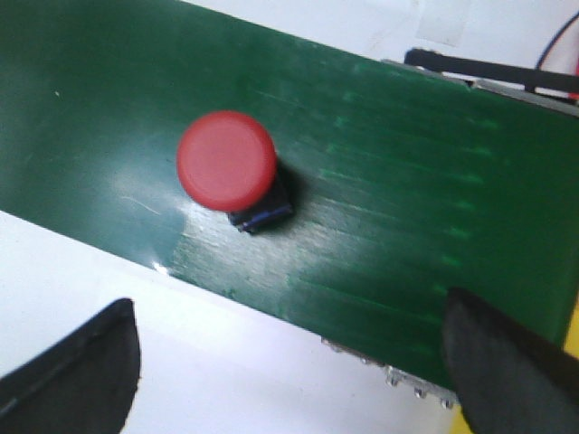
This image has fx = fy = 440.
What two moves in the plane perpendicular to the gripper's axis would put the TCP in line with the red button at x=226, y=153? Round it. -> left by 2 cm, up by 3 cm
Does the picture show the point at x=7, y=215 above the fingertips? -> yes
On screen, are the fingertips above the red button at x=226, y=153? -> no
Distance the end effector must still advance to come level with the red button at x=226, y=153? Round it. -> 6 cm
